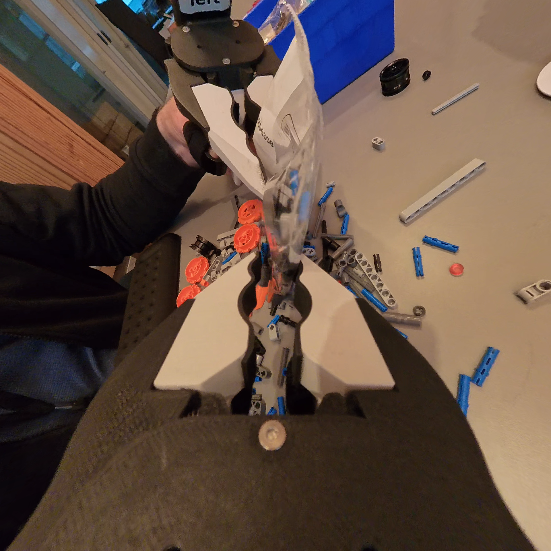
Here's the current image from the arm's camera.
(1) How far is point x=275, y=409 from me, looking through this camera?
Solution: approximately 19.0 cm
(2) How much distance separates the camera from point x=356, y=409?
Solution: approximately 6.1 cm
(3) From this vantage point, how far off is point x=11, y=489?
Solution: approximately 21.1 cm
(4) Compare the depth of point x=194, y=34 and point x=324, y=20. Which is farther?
Solution: point x=324, y=20
(5) What distance separates point x=400, y=113 from point x=17, y=527?
Solution: approximately 55.3 cm
(6) Is distance camera to point x=400, y=113 smaller than 10 cm?
Solution: no
